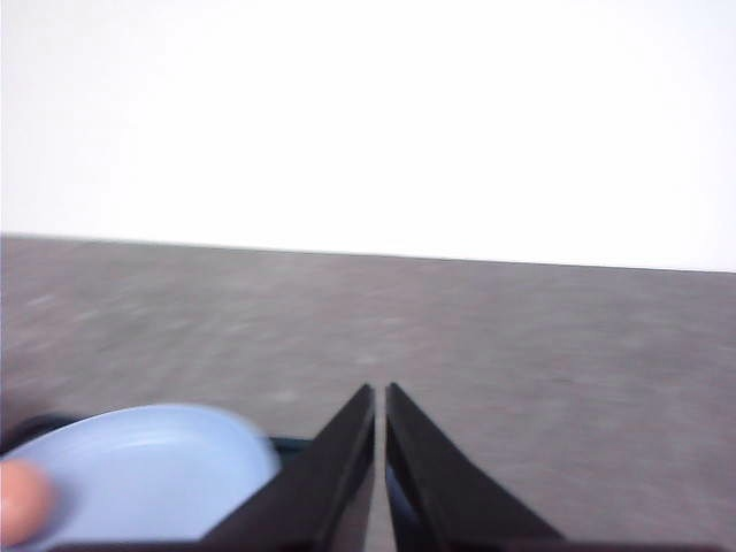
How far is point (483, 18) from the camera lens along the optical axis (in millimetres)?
617

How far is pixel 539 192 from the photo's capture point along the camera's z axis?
2.280 feet

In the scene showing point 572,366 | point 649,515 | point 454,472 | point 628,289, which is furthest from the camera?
point 628,289

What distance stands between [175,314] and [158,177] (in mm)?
252

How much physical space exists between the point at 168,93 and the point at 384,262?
364 millimetres

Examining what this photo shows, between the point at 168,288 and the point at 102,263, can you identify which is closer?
the point at 168,288

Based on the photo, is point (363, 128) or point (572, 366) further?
point (363, 128)

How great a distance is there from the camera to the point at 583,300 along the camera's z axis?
636 millimetres

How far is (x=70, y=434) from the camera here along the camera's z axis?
37.5 centimetres

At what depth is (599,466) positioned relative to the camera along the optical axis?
0.392 metres

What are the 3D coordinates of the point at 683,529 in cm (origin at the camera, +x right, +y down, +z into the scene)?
(20.1, 16.7, 34.2)

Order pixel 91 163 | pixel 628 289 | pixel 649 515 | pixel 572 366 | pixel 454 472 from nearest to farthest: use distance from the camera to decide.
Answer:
1. pixel 454 472
2. pixel 649 515
3. pixel 572 366
4. pixel 628 289
5. pixel 91 163

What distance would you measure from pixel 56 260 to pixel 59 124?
0.618ft

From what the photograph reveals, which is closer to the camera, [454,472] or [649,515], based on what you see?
[454,472]

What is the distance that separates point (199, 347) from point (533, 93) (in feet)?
1.611

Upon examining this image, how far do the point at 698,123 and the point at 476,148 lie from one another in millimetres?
268

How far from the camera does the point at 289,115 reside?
68.6cm

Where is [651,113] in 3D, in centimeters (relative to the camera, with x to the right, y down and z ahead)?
(33.5, -19.8, 64.2)

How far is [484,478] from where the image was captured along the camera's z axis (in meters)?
0.081

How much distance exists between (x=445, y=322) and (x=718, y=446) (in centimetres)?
27.0

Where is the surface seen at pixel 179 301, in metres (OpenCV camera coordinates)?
(-0.233, 0.032, 0.615)

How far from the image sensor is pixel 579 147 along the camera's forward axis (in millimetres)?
667

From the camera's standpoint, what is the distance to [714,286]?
0.682 meters
